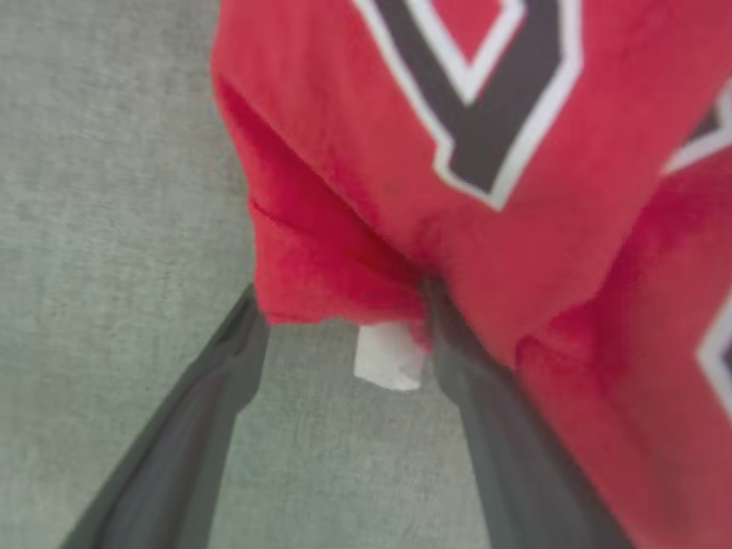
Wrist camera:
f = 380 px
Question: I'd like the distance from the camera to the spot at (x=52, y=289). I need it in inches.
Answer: 3.8 in.

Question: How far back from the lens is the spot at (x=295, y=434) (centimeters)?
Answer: 10.9 cm.

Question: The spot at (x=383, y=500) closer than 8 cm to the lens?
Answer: No.

